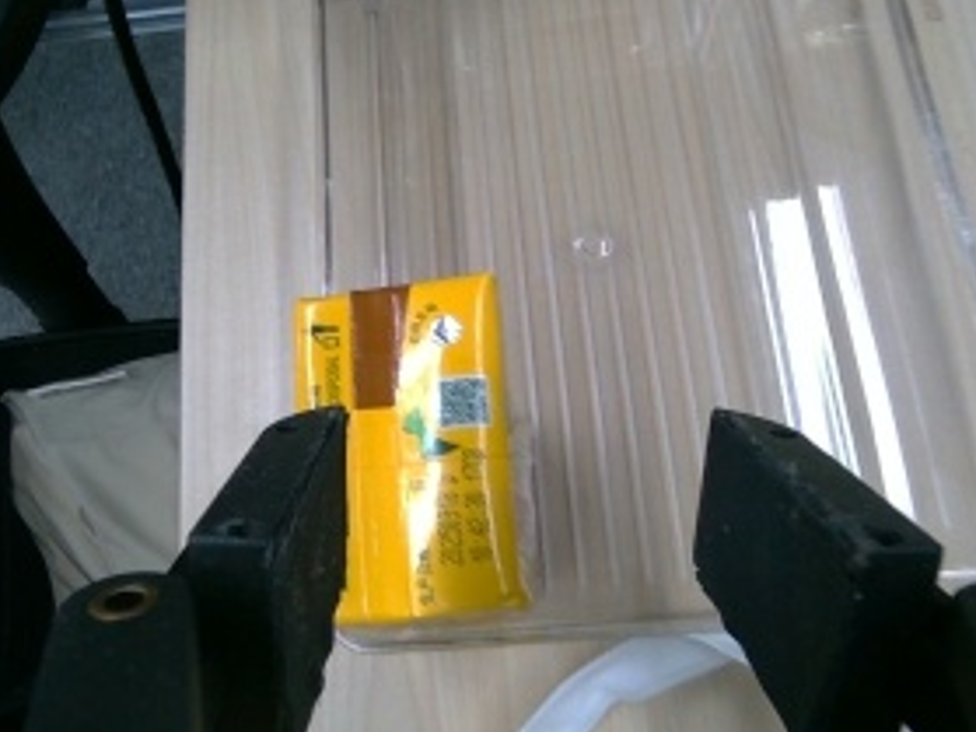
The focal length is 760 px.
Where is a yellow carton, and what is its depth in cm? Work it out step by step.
Pixel: (404, 344)
Endpoints: (391, 288), (424, 619)
Size in the image = sqrt((424 - 391)^2 + (619 - 288)^2) = 333 px
Real size ≈ 6.2 cm
Depth = focal length * real size / size in the image = 760 * 6.2 / 333 = 14.2 cm
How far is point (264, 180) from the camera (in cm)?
29.1
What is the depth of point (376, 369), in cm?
14.3
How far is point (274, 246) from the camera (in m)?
0.283
